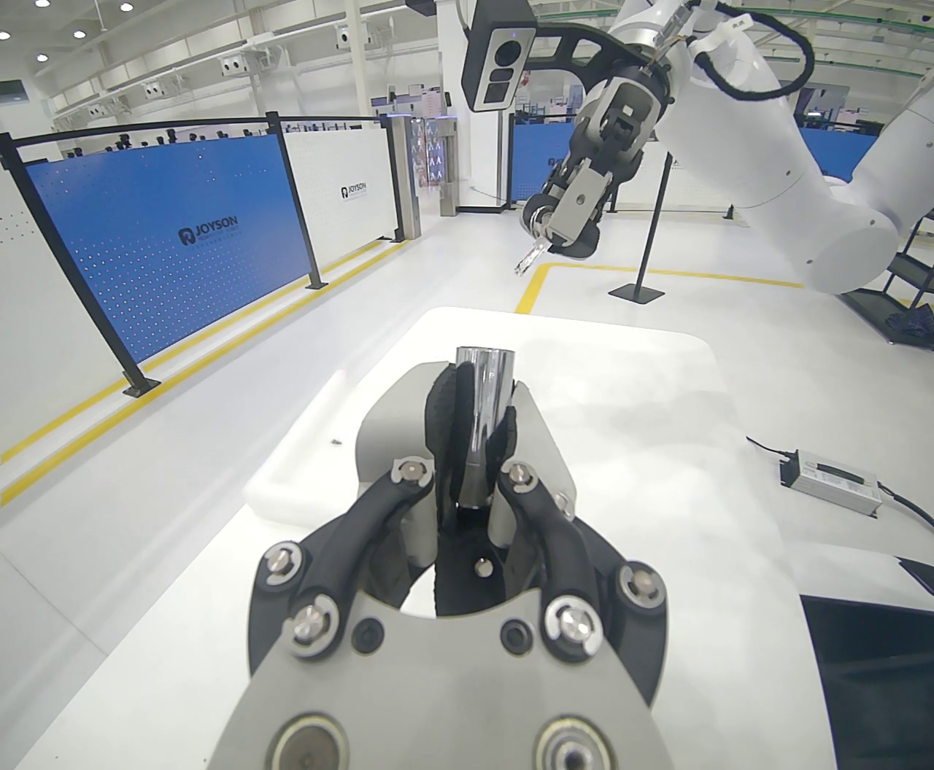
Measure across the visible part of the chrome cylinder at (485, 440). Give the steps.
Actual size ≈ 4.9 cm
Edges: (485, 347), (485, 504)
Size in the image = 504 - 347 = 157 px
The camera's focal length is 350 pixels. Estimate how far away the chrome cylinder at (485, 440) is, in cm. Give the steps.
Depth = focal length × actual size / size in the image = 350 × 4.9 / 157 = 10.9 cm
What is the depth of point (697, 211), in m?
4.26
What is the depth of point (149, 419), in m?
1.60
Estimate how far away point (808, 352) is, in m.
1.75
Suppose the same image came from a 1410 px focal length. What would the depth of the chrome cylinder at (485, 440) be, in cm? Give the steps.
Depth = focal length × actual size / size in the image = 1410 × 4.9 / 157 = 44.0 cm
